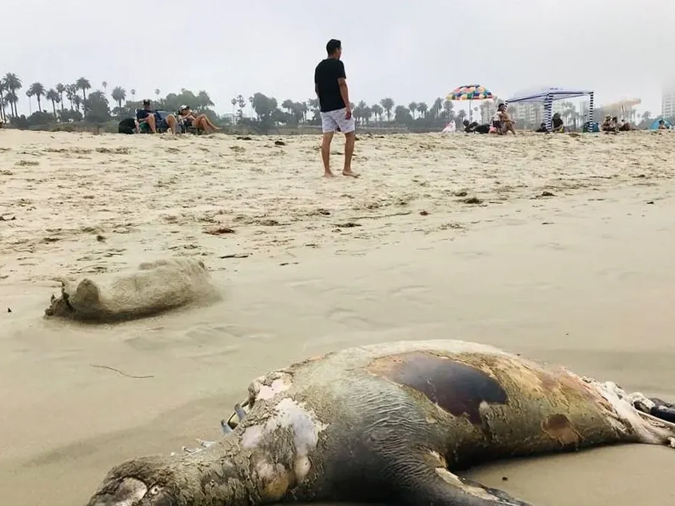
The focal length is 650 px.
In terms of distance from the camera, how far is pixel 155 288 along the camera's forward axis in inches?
121

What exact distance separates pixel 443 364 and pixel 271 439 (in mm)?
509

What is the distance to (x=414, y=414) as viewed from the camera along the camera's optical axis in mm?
1551

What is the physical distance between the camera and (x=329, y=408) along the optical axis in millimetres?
1552

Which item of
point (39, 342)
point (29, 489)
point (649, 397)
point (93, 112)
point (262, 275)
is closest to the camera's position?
point (29, 489)

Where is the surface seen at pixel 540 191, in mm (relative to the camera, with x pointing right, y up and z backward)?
(2202, 668, -7046)

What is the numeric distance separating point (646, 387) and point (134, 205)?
16.0 feet

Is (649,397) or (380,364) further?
(649,397)

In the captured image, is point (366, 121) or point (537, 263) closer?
point (537, 263)

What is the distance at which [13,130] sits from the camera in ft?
32.0

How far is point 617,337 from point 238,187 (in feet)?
17.0

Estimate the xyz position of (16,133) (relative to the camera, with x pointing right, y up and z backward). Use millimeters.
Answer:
(-4579, 1704, -9292)

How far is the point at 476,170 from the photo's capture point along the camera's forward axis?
358 inches

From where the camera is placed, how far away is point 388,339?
2.74 meters

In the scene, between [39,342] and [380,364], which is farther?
[39,342]

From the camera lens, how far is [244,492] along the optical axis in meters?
1.47

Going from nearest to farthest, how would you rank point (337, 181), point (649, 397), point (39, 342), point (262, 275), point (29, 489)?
point (29, 489)
point (649, 397)
point (39, 342)
point (262, 275)
point (337, 181)

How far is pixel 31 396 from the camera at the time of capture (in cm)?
218

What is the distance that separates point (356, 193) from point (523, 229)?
259 centimetres

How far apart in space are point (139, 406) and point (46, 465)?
1.27 feet

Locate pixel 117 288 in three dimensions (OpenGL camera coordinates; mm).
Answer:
(-1010, -162, -2983)

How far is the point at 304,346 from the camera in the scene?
105 inches

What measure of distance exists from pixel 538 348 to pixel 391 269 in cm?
126
